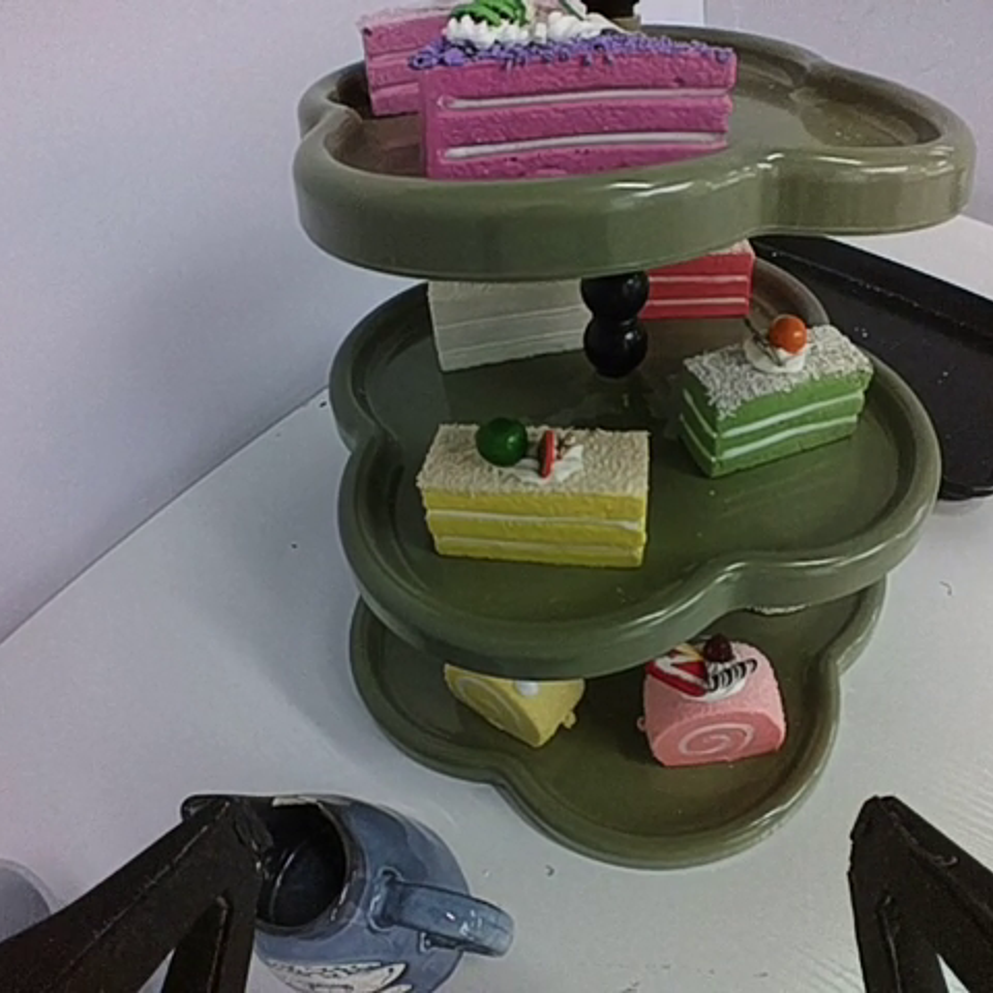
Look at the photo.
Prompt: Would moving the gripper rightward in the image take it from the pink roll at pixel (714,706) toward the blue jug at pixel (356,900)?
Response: no

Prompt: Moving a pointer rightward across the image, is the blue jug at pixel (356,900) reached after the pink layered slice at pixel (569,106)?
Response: no

